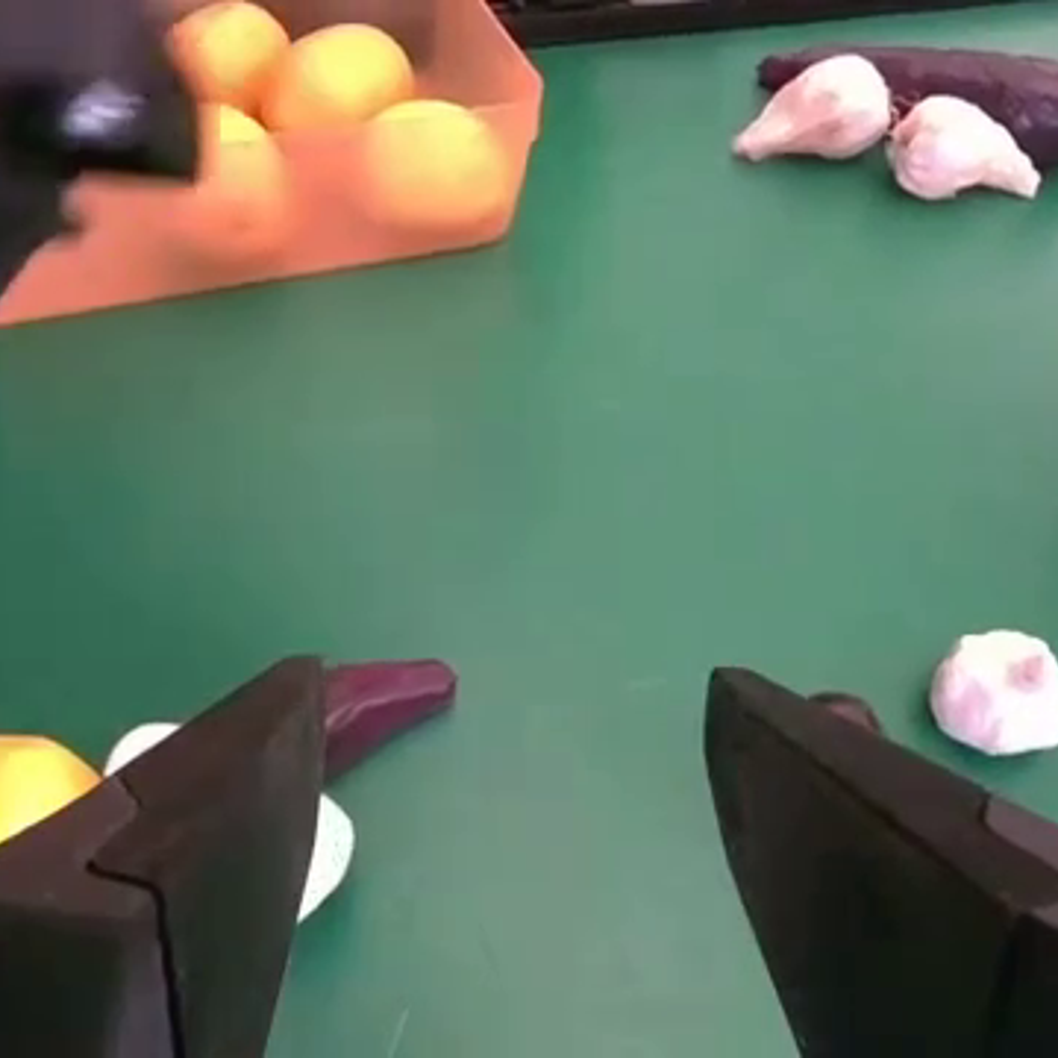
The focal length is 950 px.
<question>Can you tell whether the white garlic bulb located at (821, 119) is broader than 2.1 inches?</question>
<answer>No</answer>
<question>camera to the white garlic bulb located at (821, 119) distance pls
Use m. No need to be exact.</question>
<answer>0.43 meters</answer>
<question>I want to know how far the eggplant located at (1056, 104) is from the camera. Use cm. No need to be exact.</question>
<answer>42 centimeters</answer>
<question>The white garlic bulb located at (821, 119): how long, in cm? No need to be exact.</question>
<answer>5 centimeters</answer>
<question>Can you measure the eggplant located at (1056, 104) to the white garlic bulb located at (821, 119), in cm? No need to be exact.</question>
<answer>10 centimeters</answer>
